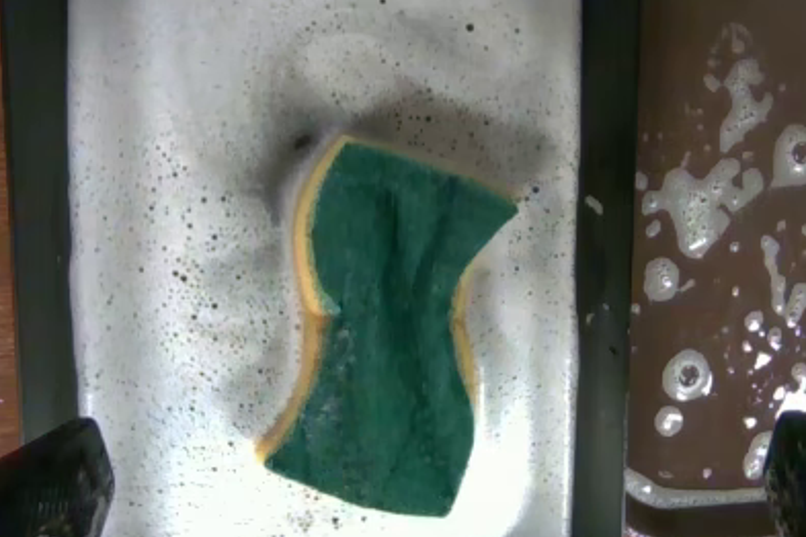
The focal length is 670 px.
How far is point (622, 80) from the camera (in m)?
0.254
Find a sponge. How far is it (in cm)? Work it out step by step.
Position in the image: (396, 222)
Endpoints: (351, 502), (414, 160)
Apparent size = sqrt((414 - 351)^2 + (502 - 160)^2) = 348 px
True size ≈ 11.5 cm
Distance = focal length * true size / apparent size = 670 * 11.5 / 348 = 22.1 cm
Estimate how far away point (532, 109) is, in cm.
24.8
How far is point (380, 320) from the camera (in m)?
0.218
